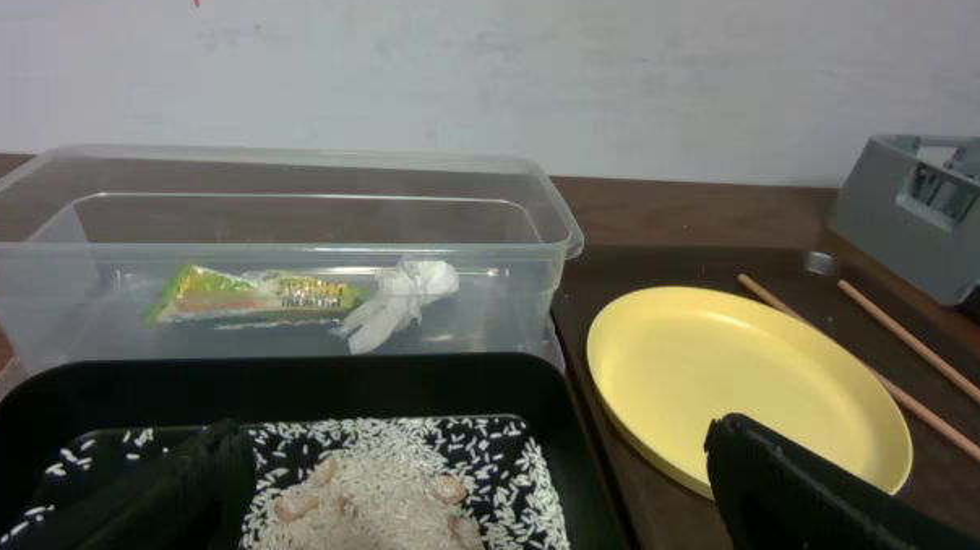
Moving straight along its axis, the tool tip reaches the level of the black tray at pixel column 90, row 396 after thirteen centimetres.
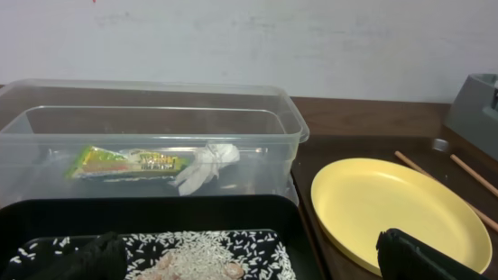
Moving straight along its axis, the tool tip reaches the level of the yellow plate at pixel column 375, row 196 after twenty-two centimetres.
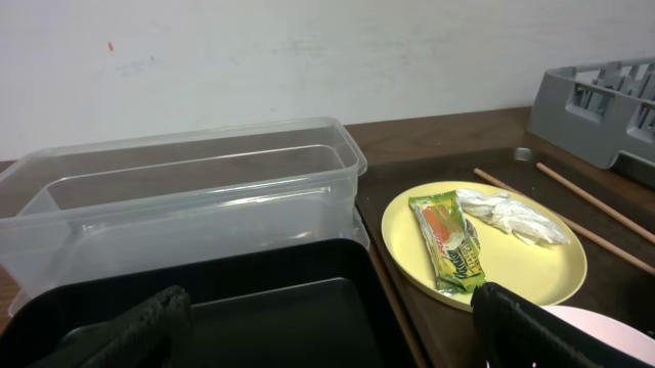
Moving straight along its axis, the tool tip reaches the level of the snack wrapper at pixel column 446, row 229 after twenty-two centimetres.
